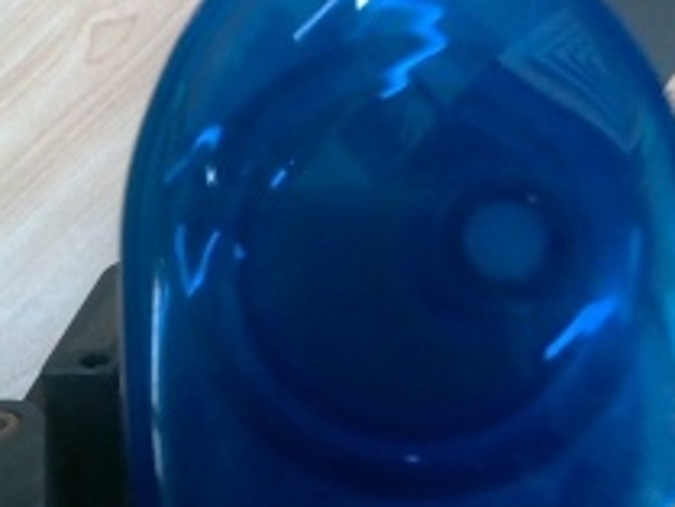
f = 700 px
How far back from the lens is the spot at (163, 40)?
0.220 m
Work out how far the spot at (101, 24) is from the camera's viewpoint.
0.221 m
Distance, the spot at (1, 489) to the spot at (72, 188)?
0.162 m
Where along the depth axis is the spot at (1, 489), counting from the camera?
0.060 m
